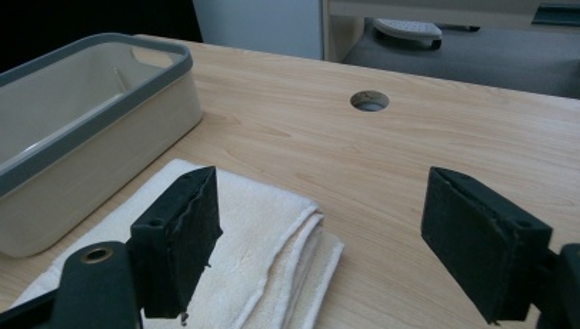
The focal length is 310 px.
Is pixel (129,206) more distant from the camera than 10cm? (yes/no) yes
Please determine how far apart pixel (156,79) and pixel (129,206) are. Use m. 0.144m
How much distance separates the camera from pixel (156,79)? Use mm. 314mm
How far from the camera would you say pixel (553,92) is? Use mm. 1280mm
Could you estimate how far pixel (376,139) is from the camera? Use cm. 34.3cm
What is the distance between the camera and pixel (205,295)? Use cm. 18.7cm
